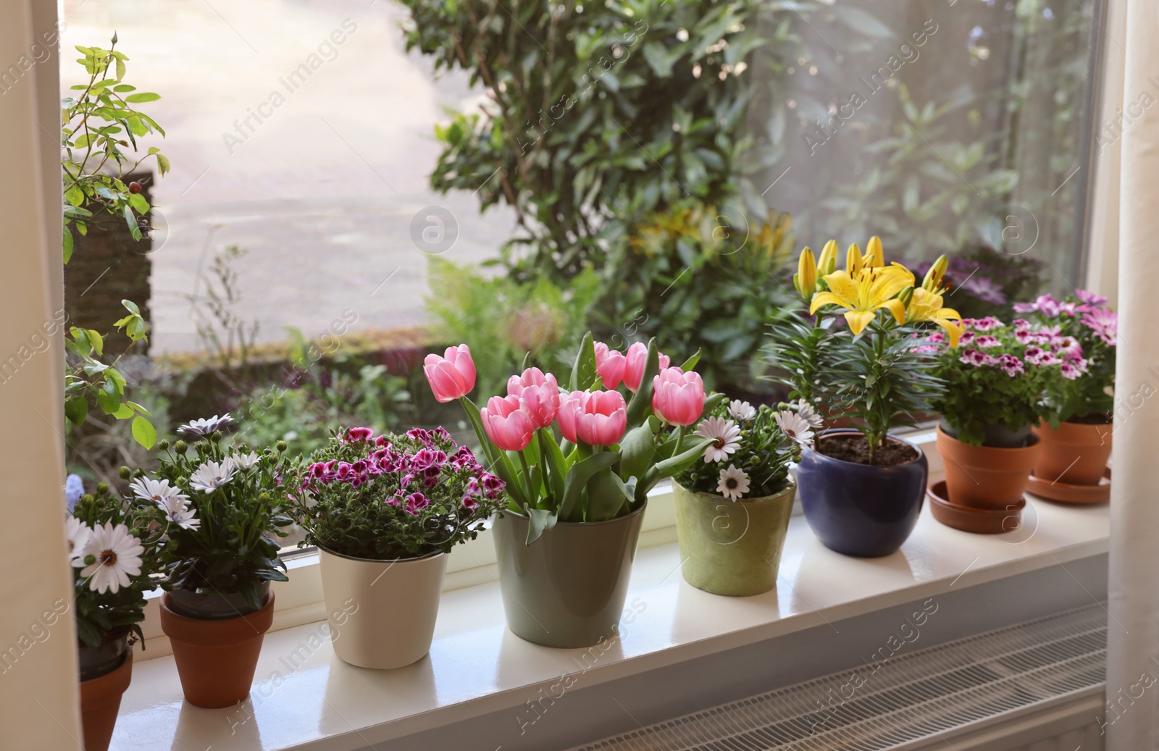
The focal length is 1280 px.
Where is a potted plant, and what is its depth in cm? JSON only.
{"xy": [863, 391], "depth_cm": 145.7}
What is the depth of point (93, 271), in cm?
126.2
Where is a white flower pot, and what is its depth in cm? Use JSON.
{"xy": [382, 607], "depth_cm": 123.2}
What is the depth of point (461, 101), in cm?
169.8
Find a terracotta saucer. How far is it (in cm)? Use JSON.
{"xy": [973, 515], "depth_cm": 160.3}
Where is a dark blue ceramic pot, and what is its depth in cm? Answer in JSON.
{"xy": [860, 500], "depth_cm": 147.3}
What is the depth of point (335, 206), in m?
1.563
